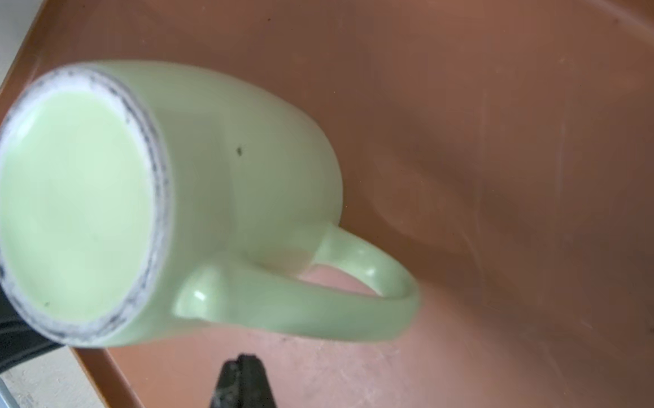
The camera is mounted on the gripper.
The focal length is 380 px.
Depth check: which is nearer the camera, the point at (x=460, y=77) or the point at (x=199, y=195)?
Answer: point at (x=199, y=195)
Tell me the distance between the camera and the point at (x=411, y=77). In centimeters, please. Digits only.
Answer: 15.7
What distance is the point at (x=428, y=384) from the camera at in centimeters? Digits only.
Answer: 16.3
Which object, the point at (x=481, y=181) or the point at (x=223, y=313), has more distance to the camera?
Answer: point at (x=481, y=181)
Please report the distance between the lens and the point at (x=87, y=71). In centimeters, please. Digits only.
Answer: 6.9
